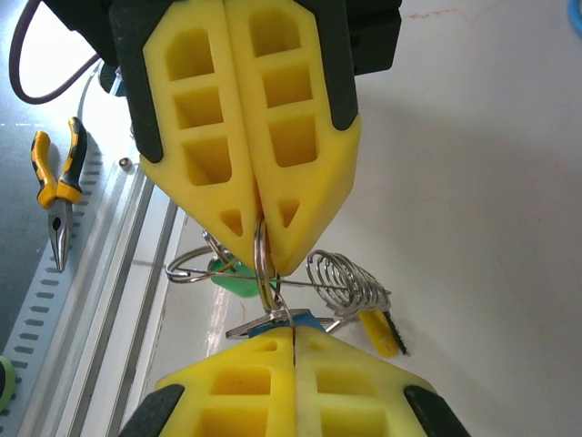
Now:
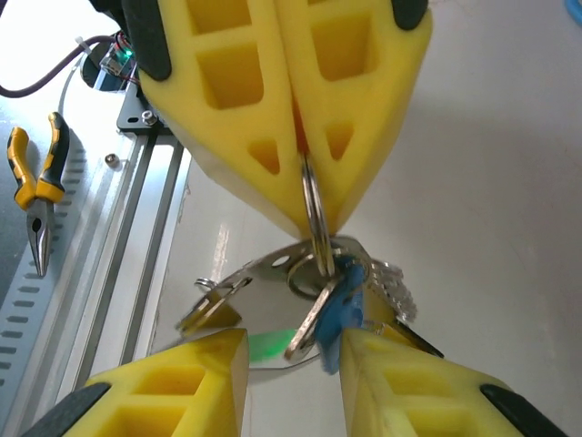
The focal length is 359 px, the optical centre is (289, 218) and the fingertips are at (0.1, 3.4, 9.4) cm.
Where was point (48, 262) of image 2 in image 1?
[67, 258]
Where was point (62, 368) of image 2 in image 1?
[78, 355]
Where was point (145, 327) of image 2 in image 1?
[152, 320]
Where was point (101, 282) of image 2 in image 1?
[114, 278]
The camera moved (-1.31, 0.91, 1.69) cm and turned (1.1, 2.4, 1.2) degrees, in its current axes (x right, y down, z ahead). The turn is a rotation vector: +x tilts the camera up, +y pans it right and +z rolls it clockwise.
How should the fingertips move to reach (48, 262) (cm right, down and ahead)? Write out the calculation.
Same point in image 1: (67, 258)
Lens distortion: small
Without the rotation = (67, 258) rotated by (-1.1, -2.4, -1.2) degrees = (46, 271)
Disparity in y = 271 − 262 = 9 px, too small to triangulate
Depth by eye ≈ 27.6 cm
Right of the camera ≈ -18.8 cm
Down from the camera ≈ 3.4 cm
Offset = (right, down, depth) − fingertips = (-18.8, 3.4, 27.6) − (0.1, 3.4, 9.4) = (-18.9, 0.0, 18.2) cm
Between the fingers? no
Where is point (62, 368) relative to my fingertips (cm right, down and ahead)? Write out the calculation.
Same point in image 1: (78, 355)
Lens distortion: small
Without the rotation = (78, 355) rotated by (-1.1, -2.4, -1.2) degrees = (59, 371)
Disparity in x = 59 − 62 = -3 px, too small to triangulate
Depth by eye ≈ 24.9 cm
Right of the camera ≈ -16.0 cm
Down from the camera ≈ 10.5 cm
Offset = (right, down, depth) − fingertips = (-16.0, 10.5, 24.9) − (0.1, 3.4, 9.4) = (-16.1, 7.1, 15.5) cm
Between the fingers? no
